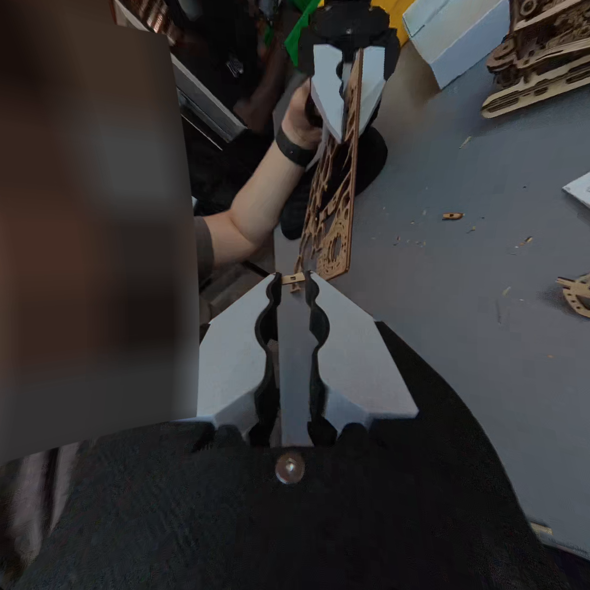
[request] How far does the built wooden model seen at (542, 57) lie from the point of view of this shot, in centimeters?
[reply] About 17.4 cm.
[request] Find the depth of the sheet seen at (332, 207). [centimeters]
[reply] About 20.9 cm.
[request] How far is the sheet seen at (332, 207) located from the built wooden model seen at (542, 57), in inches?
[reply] About 6.9 in.
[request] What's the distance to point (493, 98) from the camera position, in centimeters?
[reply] About 20.6 cm.
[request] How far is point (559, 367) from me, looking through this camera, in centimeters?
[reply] About 13.4 cm.
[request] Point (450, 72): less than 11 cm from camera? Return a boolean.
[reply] False
